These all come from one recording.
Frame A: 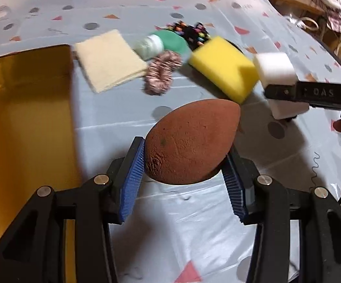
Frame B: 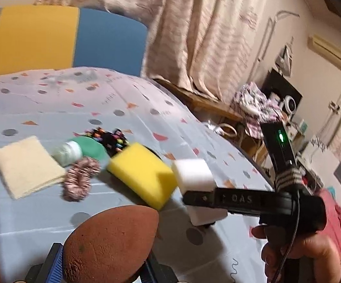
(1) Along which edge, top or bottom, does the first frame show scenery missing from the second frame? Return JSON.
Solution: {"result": "bottom"}
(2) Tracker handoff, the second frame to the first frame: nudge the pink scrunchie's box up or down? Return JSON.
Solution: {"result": "up"}
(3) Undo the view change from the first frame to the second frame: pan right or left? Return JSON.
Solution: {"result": "left"}
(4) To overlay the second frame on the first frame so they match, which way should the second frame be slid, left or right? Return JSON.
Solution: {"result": "right"}
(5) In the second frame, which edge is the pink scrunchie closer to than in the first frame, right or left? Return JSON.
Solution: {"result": "left"}
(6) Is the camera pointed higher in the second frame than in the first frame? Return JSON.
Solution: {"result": "yes"}
